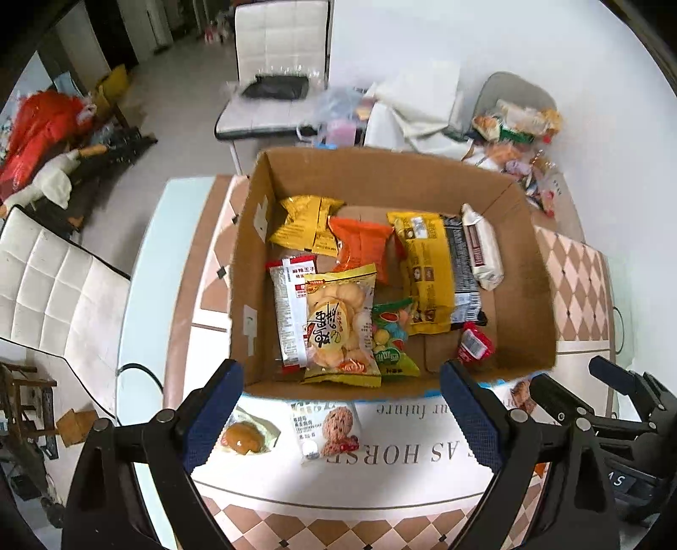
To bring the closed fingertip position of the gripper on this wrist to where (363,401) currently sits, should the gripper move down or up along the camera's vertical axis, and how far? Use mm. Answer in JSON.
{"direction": "down", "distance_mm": 55}

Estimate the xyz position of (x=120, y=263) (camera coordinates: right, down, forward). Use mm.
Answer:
(-1168, -126, 1001)

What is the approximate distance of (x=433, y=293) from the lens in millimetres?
289

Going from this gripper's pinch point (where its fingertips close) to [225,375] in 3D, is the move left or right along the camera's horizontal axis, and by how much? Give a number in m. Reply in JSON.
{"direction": "left", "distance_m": 0.047}

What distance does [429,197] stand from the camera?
12.86 inches

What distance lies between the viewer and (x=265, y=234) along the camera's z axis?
0.300 metres

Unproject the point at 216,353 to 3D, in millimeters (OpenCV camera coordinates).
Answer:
(-157, 83, 293)

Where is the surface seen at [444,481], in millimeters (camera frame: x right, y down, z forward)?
(142, 267, 264)

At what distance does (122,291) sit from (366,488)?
2.622 ft

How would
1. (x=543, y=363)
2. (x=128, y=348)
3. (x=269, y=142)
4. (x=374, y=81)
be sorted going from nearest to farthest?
(x=543, y=363) → (x=128, y=348) → (x=374, y=81) → (x=269, y=142)

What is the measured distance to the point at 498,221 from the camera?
12.56 inches

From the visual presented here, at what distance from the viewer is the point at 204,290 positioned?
31.4 centimetres

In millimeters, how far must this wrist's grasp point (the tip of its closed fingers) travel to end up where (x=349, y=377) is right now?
123

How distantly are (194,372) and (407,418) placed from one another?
0.908ft

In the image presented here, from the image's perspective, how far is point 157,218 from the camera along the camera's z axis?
341mm

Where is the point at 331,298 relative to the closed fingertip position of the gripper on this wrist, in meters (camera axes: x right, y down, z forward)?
(-0.010, -0.023, 0.140)

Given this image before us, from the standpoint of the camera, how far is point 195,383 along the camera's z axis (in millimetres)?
279

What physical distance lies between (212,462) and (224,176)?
42.4 cm

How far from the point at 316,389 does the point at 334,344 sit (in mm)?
48

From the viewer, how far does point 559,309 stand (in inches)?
13.74

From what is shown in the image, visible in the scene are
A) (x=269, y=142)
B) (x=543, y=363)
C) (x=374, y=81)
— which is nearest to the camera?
(x=543, y=363)

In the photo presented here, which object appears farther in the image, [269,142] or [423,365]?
[269,142]

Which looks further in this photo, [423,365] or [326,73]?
[326,73]

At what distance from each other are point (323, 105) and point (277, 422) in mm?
878

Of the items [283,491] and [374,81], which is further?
[374,81]

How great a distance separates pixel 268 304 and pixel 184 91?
248.6cm

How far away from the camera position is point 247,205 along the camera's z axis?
0.780 feet
